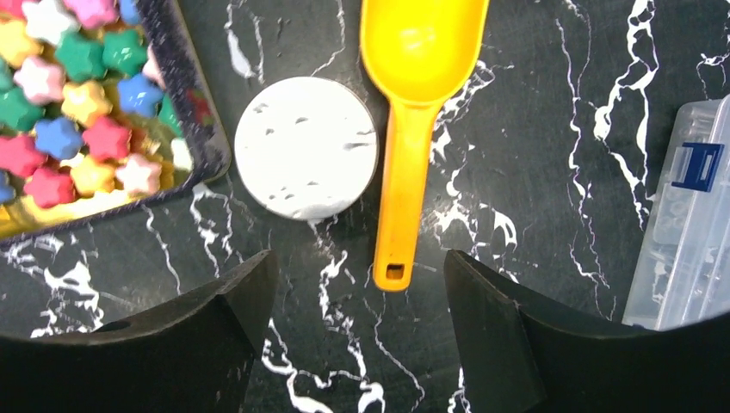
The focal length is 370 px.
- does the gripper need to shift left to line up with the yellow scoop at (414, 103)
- no
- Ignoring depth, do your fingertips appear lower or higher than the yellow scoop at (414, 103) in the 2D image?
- lower
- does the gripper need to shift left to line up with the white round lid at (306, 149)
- yes
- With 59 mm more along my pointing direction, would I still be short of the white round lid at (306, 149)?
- yes
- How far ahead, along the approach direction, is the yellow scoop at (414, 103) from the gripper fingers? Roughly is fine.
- approximately 8 cm
